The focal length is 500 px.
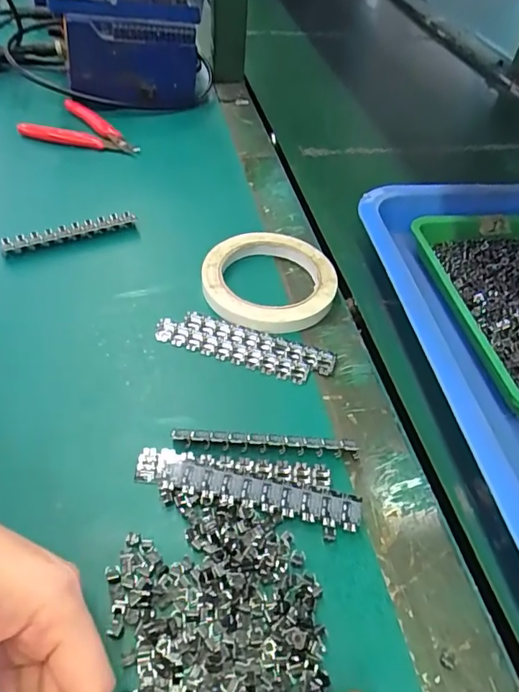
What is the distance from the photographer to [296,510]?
269mm

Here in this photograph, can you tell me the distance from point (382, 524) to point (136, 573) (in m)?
0.13

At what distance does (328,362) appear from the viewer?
348mm

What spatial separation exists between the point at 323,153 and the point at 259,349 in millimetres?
325

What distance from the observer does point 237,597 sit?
0.24 metres

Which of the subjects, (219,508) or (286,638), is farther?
(219,508)

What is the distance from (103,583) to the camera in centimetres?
24.0

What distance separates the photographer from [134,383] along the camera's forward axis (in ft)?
1.07

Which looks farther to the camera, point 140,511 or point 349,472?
point 349,472

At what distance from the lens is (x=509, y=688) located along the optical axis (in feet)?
0.75

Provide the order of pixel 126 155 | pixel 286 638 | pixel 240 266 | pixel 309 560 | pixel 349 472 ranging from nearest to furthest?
pixel 286 638 < pixel 309 560 < pixel 349 472 < pixel 240 266 < pixel 126 155

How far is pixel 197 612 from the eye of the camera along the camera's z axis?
23.3cm

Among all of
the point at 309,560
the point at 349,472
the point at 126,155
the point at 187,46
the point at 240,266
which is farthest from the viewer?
the point at 187,46

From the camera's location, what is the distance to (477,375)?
34.0 centimetres

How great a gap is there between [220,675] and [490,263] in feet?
1.22

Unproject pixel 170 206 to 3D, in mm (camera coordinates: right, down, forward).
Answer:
(-119, -186, 674)

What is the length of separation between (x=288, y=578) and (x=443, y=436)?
0.14 meters

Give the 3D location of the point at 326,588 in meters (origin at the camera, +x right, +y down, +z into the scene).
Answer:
(0.033, 0.119, 0.247)

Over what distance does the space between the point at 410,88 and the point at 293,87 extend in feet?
1.12

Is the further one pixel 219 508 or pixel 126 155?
pixel 126 155

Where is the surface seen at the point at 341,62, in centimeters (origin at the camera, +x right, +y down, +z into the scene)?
(16.2, -55.9, 99.2)

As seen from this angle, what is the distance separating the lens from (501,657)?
0.775ft

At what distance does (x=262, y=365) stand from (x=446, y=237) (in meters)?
0.23
